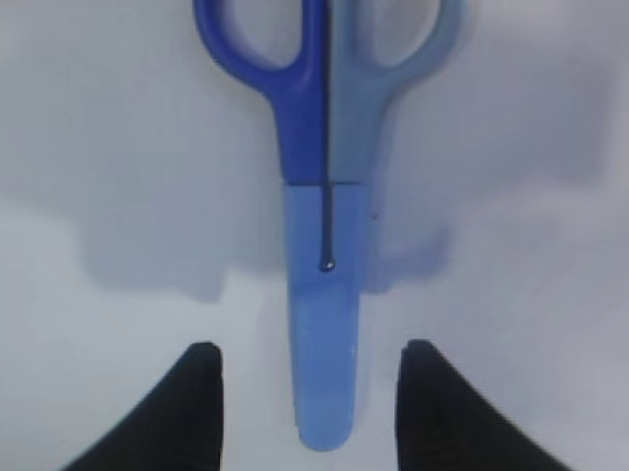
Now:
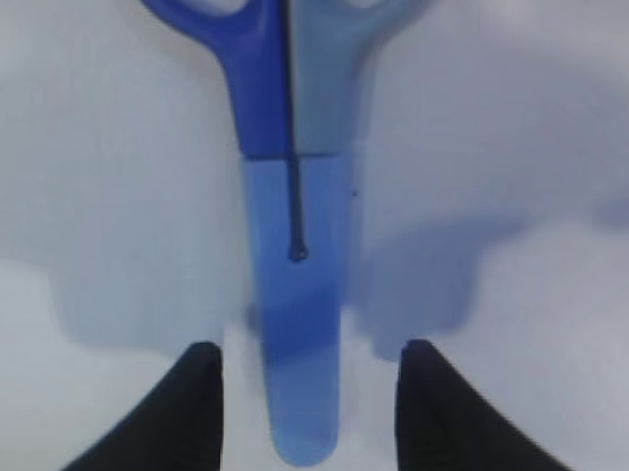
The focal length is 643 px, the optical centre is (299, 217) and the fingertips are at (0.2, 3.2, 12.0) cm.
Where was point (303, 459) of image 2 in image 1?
[321, 444]
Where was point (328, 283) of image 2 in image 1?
[349, 292]
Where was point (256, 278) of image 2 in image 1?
[288, 286]
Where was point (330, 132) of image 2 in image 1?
[359, 165]
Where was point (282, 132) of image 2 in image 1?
[318, 163]
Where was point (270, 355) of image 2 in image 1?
[297, 351]
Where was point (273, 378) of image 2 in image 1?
[298, 372]
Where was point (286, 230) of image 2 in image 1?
[317, 246]
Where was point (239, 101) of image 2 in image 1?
[285, 137]
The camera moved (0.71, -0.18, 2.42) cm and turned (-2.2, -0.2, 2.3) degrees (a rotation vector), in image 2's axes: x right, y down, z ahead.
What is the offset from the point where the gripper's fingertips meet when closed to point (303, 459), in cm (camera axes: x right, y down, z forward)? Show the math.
Same point in image 1: (321, 444)
Lens distortion: small
Without the rotation = (321, 444) rotated by (2.2, 0.2, -2.3) degrees = (331, 416)
Parallax in y = 416 - 459 = -43 px
Pixels from centre = 416 - 217 = 199 px
Depth = (focal length × move down - pixels from centre × move ahead) / parallax = (643 × (-0.18) - 199 × 2.42) / (-43) = (-115.74 - 481.58) / (-43) = -597.32 / (-43) = 13.9 cm
Right of the camera = (x - centre x) × depth / focal length = (303 - 299) × 13.9 / 643 = 0.1 cm
Down from the camera = (y - centre y) × depth / focal length = (459 - 217) × 13.9 / 643 = 5.2 cm
Offset = (right, down, depth) - fingertips = (0.1, 5.2, 13.9) - (0.2, 3.2, 12.0) = (-0.1, 2.0, 1.9) cm
Between the fingers? no
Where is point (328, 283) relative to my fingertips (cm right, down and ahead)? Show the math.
Same point in image 1: (349, 292)
Lens distortion: small
Without the rotation = (349, 292) rotated by (2.2, 0.2, -2.3) degrees = (354, 265)
Parallax in x = 354 - 328 = 26 px
Pixels from centre = 354 - 299 = 55 px
Depth = (focal length × move right - pixels from centre × move ahead) / parallax = (643 × 0.71 - 55 × 2.42) / 26 = (456.53 - 133.1) / 26 = 323.43 / 26 = 12.4 cm
Right of the camera = (x - centre x) × depth / focal length = (328 - 299) × 12.4 / 643 = 0.6 cm
Down from the camera = (y - centre y) × depth / focal length = (283 - 217) × 12.4 / 643 = 1.3 cm
Offset = (right, down, depth) - fingertips = (0.6, 1.3, 12.4) - (0.2, 3.2, 12.0) = (0.4, -1.9, 0.4) cm
Between the fingers? maybe
